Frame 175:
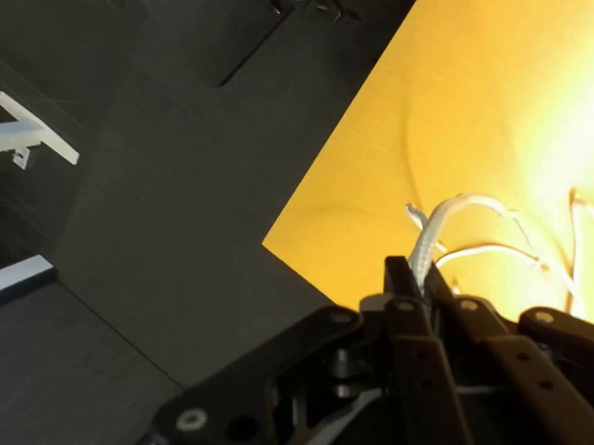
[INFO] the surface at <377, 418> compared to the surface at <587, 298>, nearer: the surface at <377, 418>
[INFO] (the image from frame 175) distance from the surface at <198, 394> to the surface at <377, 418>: 4 cm
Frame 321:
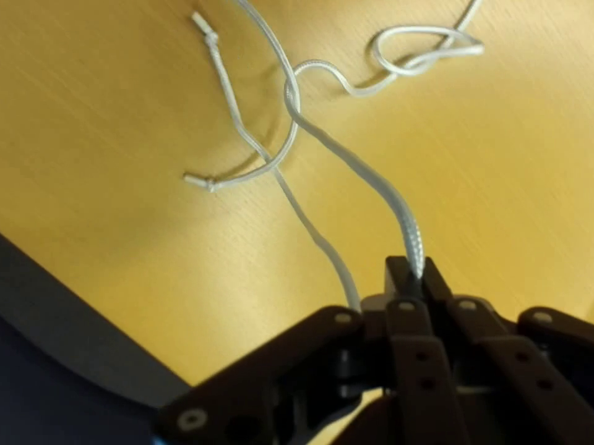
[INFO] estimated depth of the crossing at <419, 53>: 40 cm
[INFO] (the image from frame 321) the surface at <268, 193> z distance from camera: 43 cm
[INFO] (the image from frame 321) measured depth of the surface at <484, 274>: 48 cm
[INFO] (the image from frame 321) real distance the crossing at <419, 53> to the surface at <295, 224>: 19 cm
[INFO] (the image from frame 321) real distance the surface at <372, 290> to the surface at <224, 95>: 24 cm
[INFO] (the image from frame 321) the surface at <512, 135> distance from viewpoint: 43 cm
